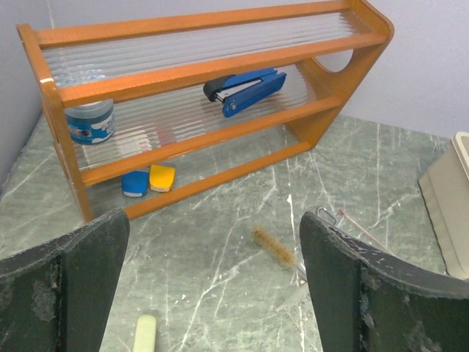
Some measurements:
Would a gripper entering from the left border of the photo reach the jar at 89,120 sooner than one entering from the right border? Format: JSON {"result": "yes"}
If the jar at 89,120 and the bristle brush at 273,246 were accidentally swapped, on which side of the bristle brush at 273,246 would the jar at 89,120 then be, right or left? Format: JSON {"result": "right"}
